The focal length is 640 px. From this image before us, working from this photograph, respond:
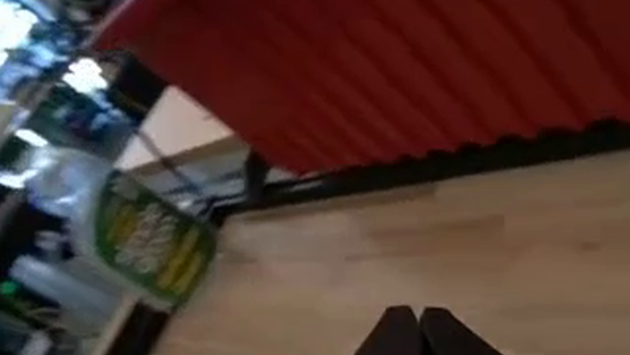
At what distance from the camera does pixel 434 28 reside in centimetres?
32.9

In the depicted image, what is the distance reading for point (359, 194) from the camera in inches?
22.35

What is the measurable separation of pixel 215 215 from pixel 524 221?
1.519ft

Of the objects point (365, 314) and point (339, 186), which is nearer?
point (365, 314)

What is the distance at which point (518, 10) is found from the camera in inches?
11.57

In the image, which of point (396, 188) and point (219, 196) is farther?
point (219, 196)

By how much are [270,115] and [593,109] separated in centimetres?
25.2

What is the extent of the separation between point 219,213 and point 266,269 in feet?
0.618

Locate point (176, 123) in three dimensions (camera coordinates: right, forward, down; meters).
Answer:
(-0.237, 1.134, -0.092)

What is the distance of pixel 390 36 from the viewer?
1.153 feet

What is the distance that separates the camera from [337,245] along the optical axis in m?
0.540

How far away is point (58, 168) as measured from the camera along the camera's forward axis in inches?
25.17

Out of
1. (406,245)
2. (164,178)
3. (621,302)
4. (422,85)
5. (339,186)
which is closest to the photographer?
(621,302)

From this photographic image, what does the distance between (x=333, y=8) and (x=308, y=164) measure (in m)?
0.219

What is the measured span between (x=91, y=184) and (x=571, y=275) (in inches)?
18.83

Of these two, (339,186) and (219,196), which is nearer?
(339,186)

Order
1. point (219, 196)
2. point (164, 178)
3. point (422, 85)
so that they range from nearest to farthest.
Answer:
point (422, 85) < point (219, 196) < point (164, 178)

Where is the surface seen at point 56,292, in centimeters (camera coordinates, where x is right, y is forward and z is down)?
(-162.0, 409.7, 72.7)

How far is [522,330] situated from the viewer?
34.1 centimetres

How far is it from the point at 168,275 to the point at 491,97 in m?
0.430

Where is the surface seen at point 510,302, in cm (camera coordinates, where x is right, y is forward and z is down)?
(11.3, 36.0, 7.2)

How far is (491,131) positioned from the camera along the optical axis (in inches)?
15.26

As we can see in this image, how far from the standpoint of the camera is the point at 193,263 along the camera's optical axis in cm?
68.9
